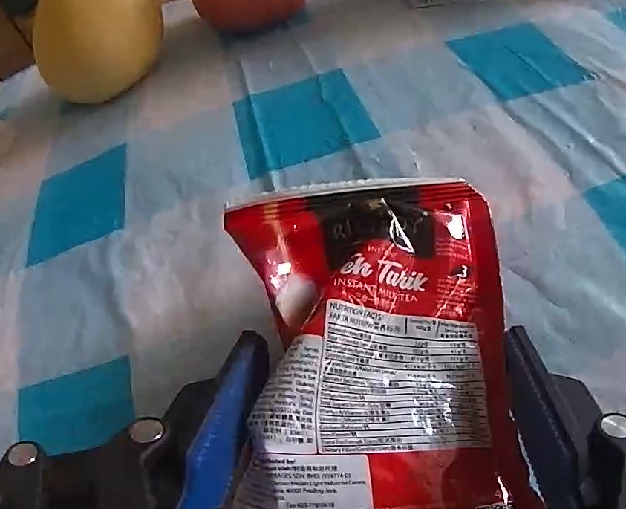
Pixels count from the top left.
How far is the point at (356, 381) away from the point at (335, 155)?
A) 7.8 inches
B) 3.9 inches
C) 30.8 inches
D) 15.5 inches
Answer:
B
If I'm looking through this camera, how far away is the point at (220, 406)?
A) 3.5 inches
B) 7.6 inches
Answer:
A
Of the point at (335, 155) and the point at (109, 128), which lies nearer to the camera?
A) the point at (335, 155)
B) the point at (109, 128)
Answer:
A
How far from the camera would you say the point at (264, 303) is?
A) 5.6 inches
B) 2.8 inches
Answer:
A
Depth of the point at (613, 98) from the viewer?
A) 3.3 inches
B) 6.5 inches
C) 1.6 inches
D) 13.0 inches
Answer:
B
